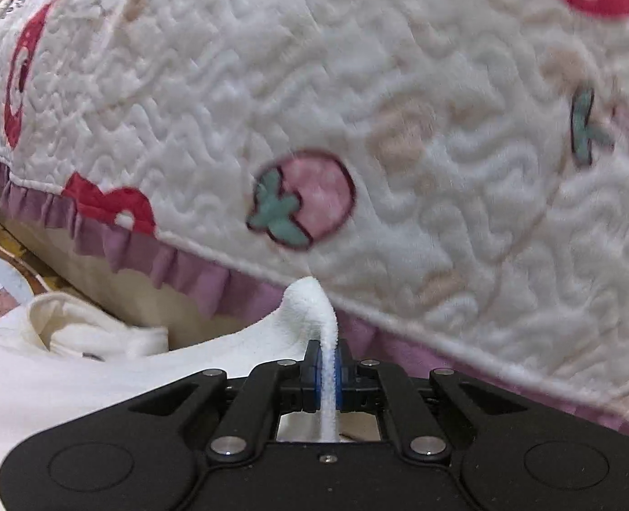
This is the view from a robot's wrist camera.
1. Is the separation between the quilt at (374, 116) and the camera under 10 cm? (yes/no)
no
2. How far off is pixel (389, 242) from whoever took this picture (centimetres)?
19.7
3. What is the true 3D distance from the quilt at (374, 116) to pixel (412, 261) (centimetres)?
8.8
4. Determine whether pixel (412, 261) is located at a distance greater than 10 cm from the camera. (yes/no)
yes
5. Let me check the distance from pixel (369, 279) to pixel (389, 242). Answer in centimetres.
2.7
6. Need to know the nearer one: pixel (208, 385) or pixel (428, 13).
pixel (208, 385)
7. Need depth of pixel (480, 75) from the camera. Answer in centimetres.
14.9
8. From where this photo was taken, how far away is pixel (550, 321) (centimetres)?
17.2
